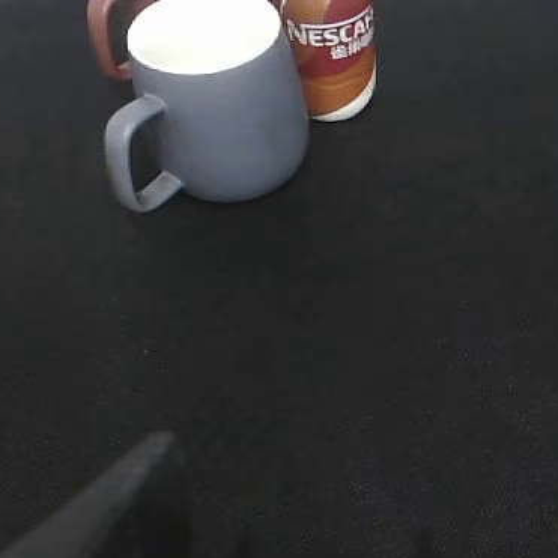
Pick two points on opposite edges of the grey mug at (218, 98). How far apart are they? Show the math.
Actual size ≈ 8.4 cm
Edge pixels: (120, 109), (303, 90)
Apparent size = √((303 − 120)² + (109 − 90)²) = 184 px
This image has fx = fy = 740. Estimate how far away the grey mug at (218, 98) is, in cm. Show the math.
Depth = focal length × actual size / apparent size = 740 × 8.4 / 184 = 33.8 cm
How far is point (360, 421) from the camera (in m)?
0.293
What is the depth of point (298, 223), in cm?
35.8
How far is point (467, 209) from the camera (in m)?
0.358
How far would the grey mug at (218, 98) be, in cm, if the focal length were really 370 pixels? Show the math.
Depth = focal length × actual size / apparent size = 370 × 8.4 / 184 = 16.9 cm
